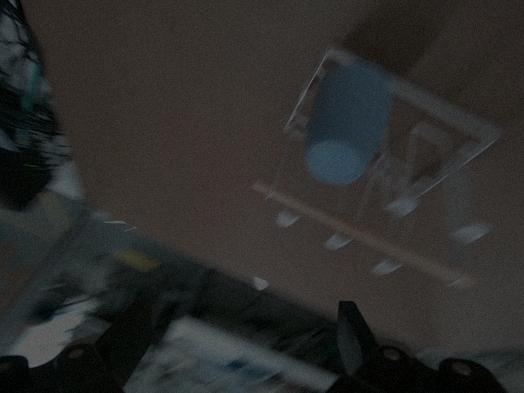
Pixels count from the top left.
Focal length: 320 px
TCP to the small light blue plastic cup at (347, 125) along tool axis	4.3 in
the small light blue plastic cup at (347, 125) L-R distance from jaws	3.1 in to the right
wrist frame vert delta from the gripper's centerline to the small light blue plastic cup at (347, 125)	4.5 in up
